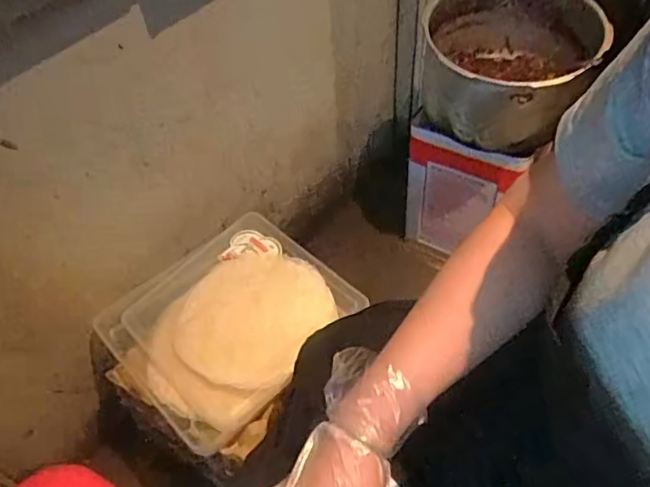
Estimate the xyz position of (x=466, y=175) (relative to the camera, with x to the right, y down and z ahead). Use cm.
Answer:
(27.4, -13.1, 111.5)

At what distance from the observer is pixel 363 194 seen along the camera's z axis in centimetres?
143.4

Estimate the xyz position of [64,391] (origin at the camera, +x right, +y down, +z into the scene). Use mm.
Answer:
(-428, 244, 948)

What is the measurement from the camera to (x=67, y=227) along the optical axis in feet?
2.714

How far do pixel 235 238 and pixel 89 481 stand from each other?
1.798ft

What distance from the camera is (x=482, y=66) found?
1.135 m

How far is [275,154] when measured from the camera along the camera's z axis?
1162 millimetres

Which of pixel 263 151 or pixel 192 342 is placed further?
pixel 263 151

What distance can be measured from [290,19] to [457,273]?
72.9 cm

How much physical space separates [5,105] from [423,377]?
56.3 cm

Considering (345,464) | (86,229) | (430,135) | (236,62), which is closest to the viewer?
(345,464)

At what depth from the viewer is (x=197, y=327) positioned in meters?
0.880

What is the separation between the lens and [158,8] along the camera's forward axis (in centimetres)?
87.8

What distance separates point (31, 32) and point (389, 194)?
91.1 centimetres

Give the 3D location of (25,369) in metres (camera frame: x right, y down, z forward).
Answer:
(-0.450, 0.190, 0.867)

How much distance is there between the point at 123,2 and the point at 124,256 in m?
0.386

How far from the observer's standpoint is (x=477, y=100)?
899mm

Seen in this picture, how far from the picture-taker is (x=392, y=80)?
138.5 centimetres

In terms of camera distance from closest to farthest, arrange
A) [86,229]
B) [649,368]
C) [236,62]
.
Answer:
[649,368], [86,229], [236,62]

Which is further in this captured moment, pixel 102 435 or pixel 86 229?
pixel 102 435

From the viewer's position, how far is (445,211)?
1208mm

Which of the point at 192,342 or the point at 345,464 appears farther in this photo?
the point at 192,342

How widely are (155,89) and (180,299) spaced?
0.332 m
